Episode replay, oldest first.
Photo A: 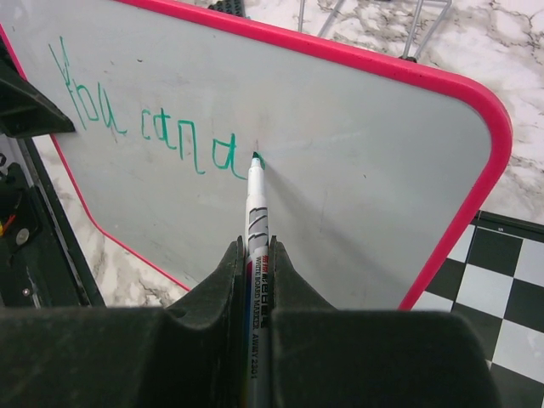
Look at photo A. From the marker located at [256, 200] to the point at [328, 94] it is 0.055 meters.
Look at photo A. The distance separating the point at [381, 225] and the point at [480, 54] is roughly 0.334 meters.
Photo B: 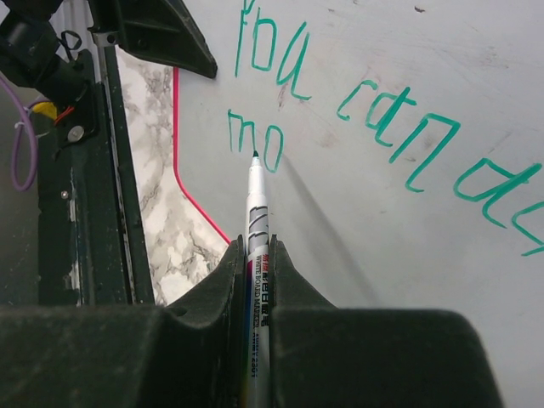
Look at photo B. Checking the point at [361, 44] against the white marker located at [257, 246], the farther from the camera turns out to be the point at [361, 44].
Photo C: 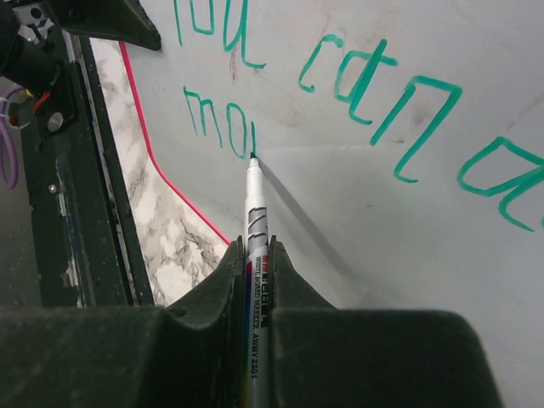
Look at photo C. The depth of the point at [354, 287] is 0.187 meters.
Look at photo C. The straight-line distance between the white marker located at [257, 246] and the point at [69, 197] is 0.414 meters.
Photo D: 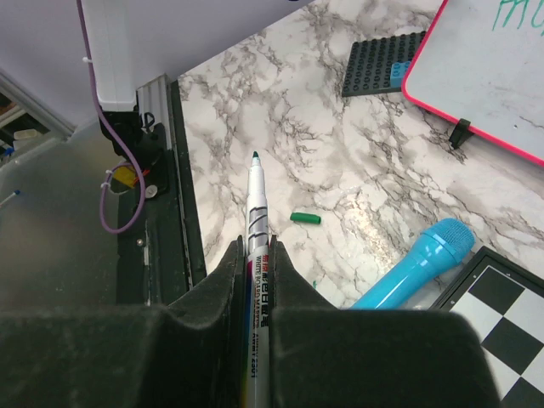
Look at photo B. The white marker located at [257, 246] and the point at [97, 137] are 0.476 meters apart.
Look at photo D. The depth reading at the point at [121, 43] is 0.470 meters.
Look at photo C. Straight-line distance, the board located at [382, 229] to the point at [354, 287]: 0.054 meters.
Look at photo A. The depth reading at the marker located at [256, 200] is 0.150 meters.
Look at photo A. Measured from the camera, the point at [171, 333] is 0.039 meters away.
